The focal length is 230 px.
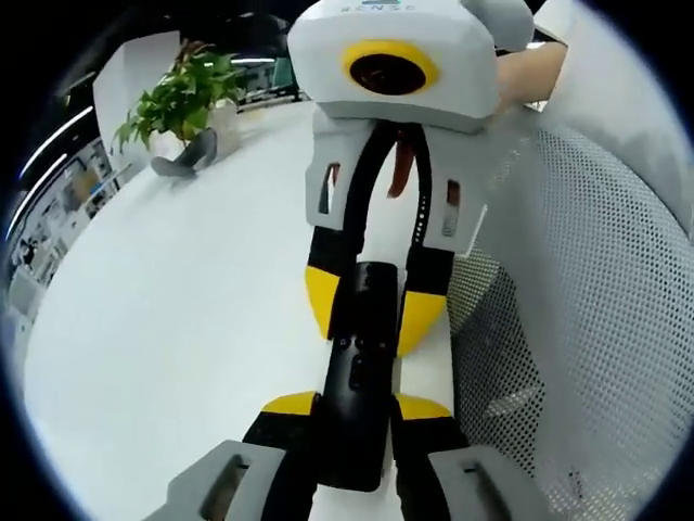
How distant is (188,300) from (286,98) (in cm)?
194.2

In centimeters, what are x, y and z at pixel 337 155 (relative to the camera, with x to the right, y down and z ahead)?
(-1.0, -5.9, 9.6)

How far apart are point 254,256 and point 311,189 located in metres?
0.12

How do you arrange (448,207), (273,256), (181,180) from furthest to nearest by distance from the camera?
(181,180), (273,256), (448,207)

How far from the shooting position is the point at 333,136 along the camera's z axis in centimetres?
9.2

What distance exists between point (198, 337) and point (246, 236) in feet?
0.39

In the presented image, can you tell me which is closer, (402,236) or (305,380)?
(305,380)

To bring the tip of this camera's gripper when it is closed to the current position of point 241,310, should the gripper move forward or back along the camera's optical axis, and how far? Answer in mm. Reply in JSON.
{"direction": "forward", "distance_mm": 37}

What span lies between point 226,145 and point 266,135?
0.447 feet

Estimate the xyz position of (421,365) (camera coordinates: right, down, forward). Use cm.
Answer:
(3.9, 5.3, 13.7)

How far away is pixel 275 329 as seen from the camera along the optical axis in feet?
0.50

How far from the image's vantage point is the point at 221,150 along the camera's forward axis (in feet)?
1.36

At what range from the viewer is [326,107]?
0.07 m

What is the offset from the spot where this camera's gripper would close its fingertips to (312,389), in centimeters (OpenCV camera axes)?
(-2.6, 1.5, 0.3)

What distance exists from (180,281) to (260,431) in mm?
193

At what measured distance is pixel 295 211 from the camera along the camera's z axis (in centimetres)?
24.4

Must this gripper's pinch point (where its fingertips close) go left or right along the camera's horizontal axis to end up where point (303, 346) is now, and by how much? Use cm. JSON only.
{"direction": "left", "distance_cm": 3.5}

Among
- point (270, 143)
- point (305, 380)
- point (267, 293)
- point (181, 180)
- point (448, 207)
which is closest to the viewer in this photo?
point (448, 207)

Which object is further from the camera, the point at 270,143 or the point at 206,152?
the point at 270,143

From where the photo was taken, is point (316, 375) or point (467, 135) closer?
point (467, 135)

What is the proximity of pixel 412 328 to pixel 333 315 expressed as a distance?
4.4cm

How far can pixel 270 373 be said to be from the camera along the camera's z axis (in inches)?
5.21

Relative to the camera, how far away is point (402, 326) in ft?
0.39

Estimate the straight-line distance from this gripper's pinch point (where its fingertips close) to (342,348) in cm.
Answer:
1.5

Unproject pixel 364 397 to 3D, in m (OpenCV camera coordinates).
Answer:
(0.002, 0.058, 0.105)

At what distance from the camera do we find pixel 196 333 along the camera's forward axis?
0.15m

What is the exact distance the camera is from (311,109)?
81.7 cm
